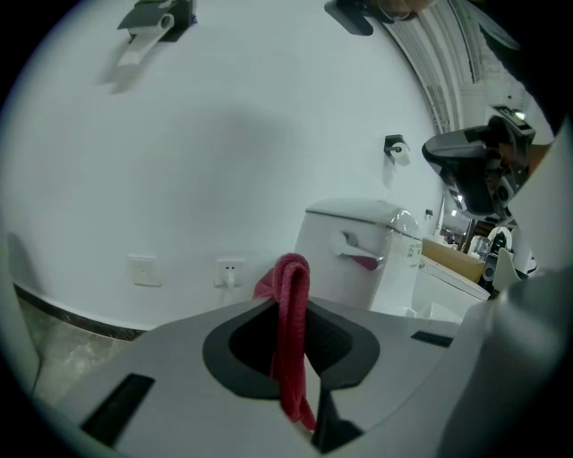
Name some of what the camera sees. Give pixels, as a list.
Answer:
- red cloth (291, 350)

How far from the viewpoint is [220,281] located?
1.219ft

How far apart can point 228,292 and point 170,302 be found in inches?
7.54

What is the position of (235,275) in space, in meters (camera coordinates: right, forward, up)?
(-0.151, 0.386, -0.138)

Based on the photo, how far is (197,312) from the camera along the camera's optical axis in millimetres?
360

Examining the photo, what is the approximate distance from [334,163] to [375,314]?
50.0 cm

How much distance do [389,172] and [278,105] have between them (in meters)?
0.71

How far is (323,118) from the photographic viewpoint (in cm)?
37.5

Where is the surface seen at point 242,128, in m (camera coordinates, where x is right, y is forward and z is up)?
(-0.108, 0.287, 0.260)

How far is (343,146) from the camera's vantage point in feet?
1.46

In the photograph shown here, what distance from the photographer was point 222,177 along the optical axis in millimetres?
306

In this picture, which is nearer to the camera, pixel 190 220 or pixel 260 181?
pixel 190 220

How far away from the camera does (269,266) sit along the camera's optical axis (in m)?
0.44

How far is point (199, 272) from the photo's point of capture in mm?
339

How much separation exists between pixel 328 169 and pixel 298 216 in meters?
0.20

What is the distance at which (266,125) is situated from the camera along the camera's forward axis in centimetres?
31.1

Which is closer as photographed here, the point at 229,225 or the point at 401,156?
the point at 229,225

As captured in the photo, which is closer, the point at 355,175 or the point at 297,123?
the point at 297,123
